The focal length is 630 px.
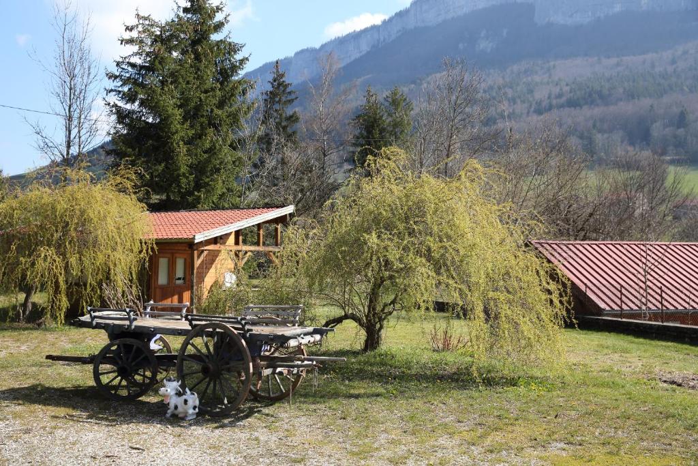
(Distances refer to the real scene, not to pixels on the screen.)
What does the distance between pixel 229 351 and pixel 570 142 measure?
38664 millimetres

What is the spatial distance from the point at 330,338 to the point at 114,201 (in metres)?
7.16

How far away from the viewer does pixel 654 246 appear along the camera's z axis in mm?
22344

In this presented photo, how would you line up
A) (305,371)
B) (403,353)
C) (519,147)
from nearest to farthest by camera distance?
(305,371), (403,353), (519,147)

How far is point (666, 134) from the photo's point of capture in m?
69.6

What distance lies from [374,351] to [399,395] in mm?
2934

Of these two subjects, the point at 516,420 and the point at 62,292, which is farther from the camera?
the point at 62,292

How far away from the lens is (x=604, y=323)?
18.5 m

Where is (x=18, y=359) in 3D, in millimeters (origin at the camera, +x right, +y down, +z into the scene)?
(-6404, 2440, 12211)

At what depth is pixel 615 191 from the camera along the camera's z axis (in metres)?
37.3

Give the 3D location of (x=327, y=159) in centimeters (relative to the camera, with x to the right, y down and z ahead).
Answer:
(-138, -468, 4053)

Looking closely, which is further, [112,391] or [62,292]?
[62,292]

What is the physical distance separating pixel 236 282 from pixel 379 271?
3281 mm

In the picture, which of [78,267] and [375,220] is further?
[78,267]

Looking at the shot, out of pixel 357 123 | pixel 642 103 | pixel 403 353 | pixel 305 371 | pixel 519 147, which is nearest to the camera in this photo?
pixel 305 371

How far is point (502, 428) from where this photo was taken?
24.8ft

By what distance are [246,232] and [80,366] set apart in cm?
1989

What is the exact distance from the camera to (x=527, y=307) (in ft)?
32.7

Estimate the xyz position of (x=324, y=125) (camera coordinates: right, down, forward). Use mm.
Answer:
(-1561, -6758, 39594)

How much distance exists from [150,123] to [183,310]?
2081 cm

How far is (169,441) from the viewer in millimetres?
6949

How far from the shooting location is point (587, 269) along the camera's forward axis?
2064 cm

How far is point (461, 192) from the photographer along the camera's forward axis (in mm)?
10617
